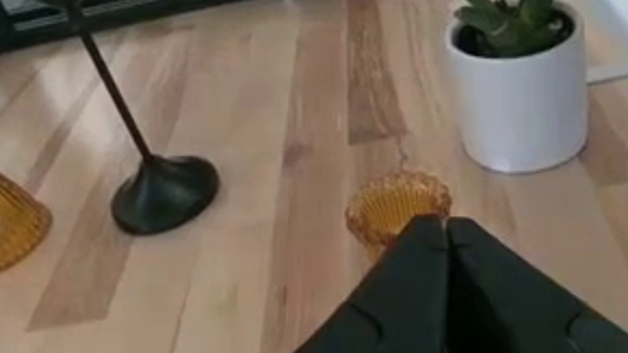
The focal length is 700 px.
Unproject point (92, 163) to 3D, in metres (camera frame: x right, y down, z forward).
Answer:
(-0.154, -0.010, 0.510)

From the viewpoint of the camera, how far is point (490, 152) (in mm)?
385

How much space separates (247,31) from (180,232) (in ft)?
0.865

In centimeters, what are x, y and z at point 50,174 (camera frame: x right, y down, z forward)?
(-18.3, -0.3, 51.4)

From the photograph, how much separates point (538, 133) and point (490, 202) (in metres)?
0.045

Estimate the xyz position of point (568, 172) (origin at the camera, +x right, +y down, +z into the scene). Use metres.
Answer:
(0.140, -0.002, 0.376)

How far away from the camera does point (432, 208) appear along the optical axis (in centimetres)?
24.5

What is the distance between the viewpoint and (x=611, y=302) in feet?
0.993

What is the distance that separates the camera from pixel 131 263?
41.3 centimetres

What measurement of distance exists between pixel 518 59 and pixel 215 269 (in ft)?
0.635

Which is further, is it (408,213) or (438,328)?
(408,213)

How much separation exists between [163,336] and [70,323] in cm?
5.8

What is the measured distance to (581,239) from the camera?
1.101ft

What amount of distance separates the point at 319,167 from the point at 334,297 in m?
0.110

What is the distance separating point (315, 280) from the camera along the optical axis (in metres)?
0.363

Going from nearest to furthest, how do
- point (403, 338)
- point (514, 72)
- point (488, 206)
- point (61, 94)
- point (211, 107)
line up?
point (403, 338) → point (514, 72) → point (488, 206) → point (211, 107) → point (61, 94)

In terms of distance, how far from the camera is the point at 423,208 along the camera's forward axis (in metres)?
0.246

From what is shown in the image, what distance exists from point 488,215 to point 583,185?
0.054 metres

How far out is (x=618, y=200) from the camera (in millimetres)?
350

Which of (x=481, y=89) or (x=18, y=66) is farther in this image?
(x=18, y=66)

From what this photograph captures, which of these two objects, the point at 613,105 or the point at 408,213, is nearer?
the point at 408,213

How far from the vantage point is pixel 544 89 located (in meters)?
0.351

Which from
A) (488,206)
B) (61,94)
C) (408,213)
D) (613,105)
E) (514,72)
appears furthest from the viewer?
(61,94)
